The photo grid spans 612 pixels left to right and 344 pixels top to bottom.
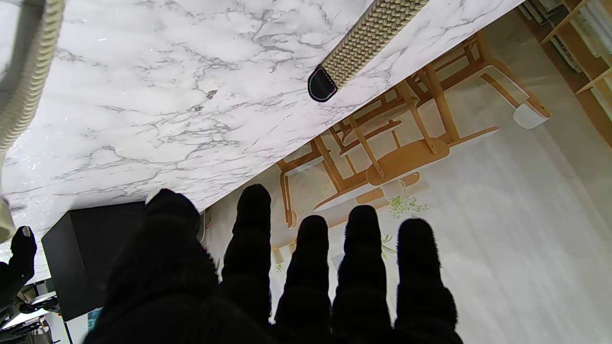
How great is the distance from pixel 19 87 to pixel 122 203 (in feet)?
1.02

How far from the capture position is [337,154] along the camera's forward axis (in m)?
0.65

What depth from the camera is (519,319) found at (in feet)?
1.54

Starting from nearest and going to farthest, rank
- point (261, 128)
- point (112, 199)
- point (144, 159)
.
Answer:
1. point (144, 159)
2. point (261, 128)
3. point (112, 199)

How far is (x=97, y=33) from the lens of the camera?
150mm

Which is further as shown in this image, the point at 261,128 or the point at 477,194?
the point at 477,194

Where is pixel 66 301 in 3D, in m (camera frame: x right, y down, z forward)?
(-0.369, 0.187, 0.405)

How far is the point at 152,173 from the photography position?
367mm

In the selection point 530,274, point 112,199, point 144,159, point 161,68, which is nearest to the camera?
point 161,68

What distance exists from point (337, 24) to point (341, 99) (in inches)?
6.46

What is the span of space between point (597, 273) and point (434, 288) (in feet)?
1.86

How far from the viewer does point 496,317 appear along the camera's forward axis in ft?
1.59

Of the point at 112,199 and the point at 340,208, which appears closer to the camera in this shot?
the point at 112,199

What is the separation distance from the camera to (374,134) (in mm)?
610

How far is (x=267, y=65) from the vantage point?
0.24m

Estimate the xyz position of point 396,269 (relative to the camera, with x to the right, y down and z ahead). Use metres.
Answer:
(0.211, 0.191, 0.572)

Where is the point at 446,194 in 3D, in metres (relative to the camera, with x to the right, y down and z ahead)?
(0.301, 0.025, 0.538)

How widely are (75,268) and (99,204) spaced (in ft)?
0.32

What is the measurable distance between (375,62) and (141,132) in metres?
0.28

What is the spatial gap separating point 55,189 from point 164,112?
18.3 cm

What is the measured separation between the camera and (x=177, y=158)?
354 mm

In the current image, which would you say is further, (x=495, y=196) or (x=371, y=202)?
(x=371, y=202)

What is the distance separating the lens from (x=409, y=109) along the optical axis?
0.58 metres
